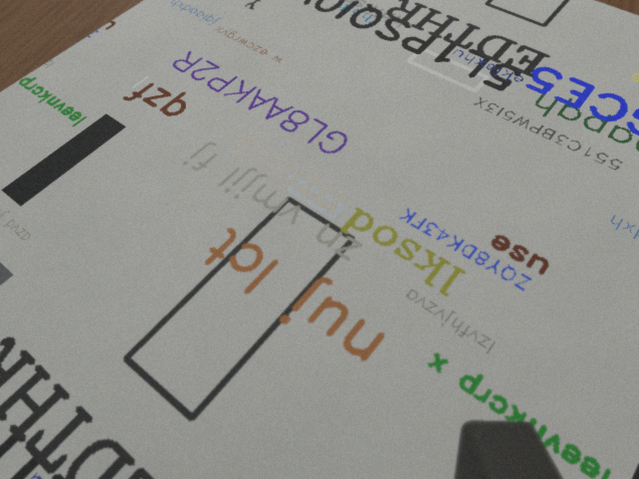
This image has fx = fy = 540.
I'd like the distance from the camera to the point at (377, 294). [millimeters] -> 125
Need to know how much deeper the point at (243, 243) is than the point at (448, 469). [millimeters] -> 31
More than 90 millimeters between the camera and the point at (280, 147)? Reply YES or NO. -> YES.
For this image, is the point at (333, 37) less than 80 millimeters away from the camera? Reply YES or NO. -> NO.
